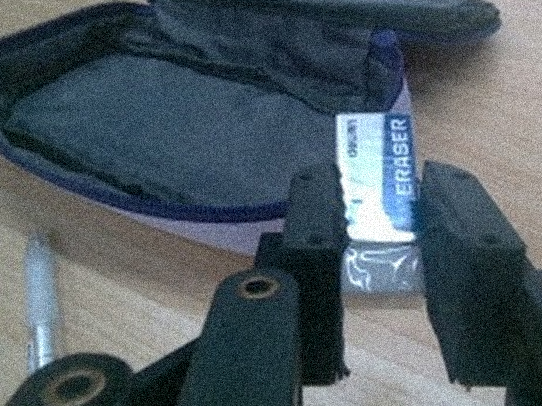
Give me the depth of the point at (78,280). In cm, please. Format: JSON {"value_cm": 22.3}
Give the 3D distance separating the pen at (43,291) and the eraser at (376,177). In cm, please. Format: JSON {"value_cm": 16.1}
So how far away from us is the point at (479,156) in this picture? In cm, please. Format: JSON {"value_cm": 22.5}
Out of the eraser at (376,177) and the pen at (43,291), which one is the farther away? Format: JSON {"value": "pen"}
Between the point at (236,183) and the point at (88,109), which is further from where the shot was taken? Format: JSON {"value": "point at (88,109)"}
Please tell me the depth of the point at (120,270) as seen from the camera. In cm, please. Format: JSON {"value_cm": 22.2}
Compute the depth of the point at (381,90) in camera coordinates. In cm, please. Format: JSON {"value_cm": 23.8}
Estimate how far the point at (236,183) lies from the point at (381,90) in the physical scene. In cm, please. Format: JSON {"value_cm": 8.2}
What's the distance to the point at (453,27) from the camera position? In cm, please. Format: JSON {"value_cm": 22.7}
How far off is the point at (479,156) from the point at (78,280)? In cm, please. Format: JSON {"value_cm": 18.2}
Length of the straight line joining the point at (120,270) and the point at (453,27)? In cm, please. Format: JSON {"value_cm": 18.4}
